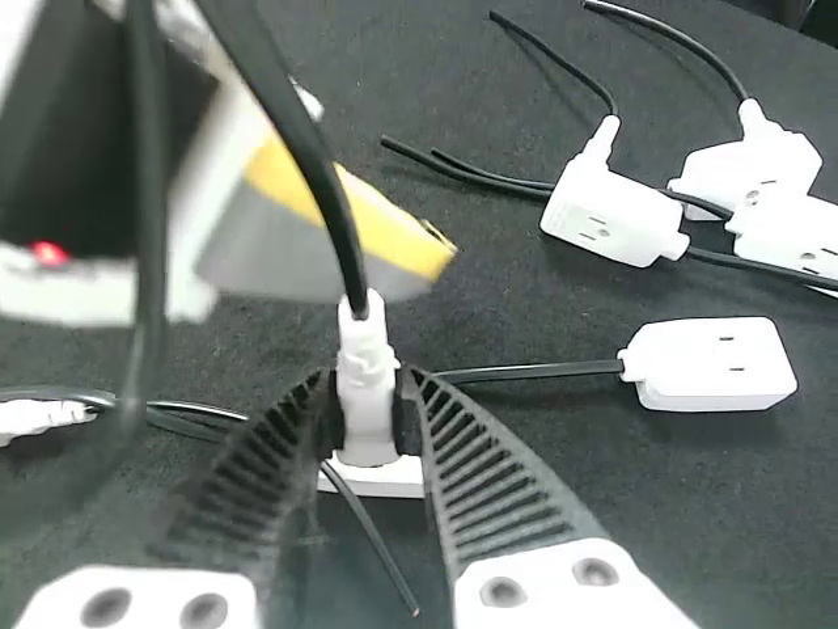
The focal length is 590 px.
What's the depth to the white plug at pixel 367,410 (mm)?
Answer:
122 mm.
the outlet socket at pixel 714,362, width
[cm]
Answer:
3.2 cm.
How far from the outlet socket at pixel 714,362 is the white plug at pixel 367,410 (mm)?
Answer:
139 mm.
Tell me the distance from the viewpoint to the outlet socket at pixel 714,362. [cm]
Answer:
20.4 cm.
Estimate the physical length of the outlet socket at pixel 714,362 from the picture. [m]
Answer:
0.054 m.
